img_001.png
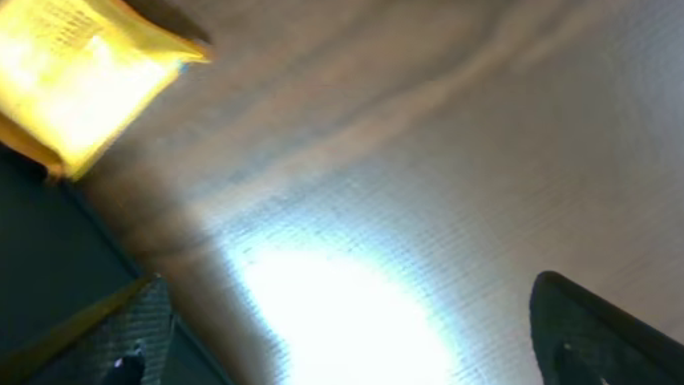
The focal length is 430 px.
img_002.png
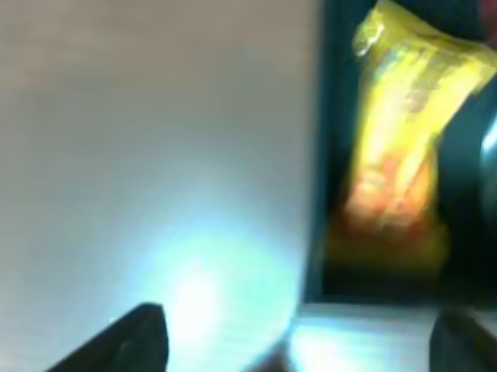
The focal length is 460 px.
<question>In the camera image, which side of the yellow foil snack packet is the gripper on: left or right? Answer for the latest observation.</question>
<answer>left</answer>
